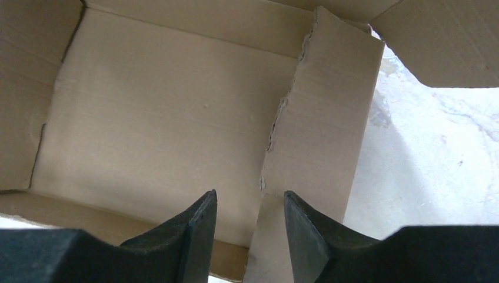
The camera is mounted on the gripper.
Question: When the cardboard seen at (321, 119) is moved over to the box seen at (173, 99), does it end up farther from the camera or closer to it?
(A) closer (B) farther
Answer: B

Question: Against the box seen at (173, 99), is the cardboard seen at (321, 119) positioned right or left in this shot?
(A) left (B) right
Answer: B

